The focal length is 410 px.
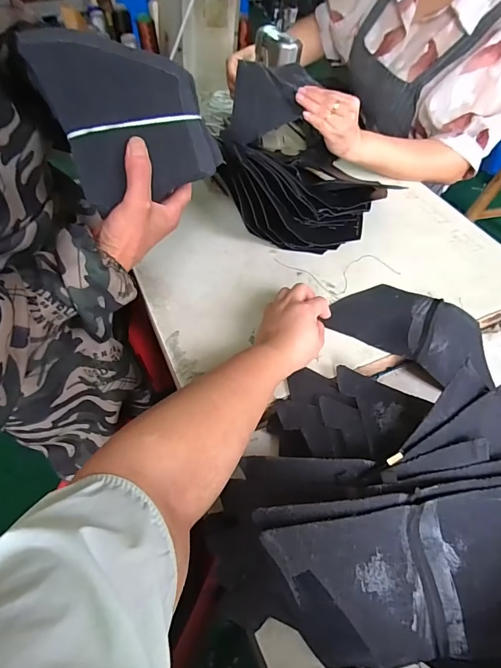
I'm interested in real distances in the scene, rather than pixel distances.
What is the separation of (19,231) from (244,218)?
0.308 meters

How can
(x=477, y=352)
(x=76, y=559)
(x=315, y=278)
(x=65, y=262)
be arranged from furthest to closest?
(x=315, y=278) > (x=477, y=352) > (x=65, y=262) > (x=76, y=559)

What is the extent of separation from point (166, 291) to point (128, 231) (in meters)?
0.208

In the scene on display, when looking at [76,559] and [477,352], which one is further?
[477,352]

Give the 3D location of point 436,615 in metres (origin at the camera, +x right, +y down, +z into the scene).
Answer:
(0.148, 0.223, 0.322)

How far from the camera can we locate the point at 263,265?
0.611 meters

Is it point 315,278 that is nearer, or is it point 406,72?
point 315,278

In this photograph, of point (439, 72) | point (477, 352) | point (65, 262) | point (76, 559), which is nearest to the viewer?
point (76, 559)

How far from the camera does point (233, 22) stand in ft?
2.978

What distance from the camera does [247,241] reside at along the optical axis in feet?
2.127

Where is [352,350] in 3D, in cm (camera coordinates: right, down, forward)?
(12.7, 2.1, 50.4)

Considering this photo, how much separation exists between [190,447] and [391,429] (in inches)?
8.59

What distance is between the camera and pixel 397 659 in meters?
0.308

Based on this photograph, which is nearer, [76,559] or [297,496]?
[76,559]

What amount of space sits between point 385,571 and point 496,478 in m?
0.128

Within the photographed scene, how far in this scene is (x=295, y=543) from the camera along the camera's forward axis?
0.296 metres

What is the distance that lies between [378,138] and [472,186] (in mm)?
1956

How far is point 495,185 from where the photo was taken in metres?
1.614

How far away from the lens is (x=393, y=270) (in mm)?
604

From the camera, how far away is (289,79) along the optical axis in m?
0.679

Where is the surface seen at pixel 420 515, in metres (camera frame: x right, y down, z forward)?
(0.142, 0.152, 0.340)

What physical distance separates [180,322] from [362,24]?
2.517 ft

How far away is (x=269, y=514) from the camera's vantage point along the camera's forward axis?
0.310 metres
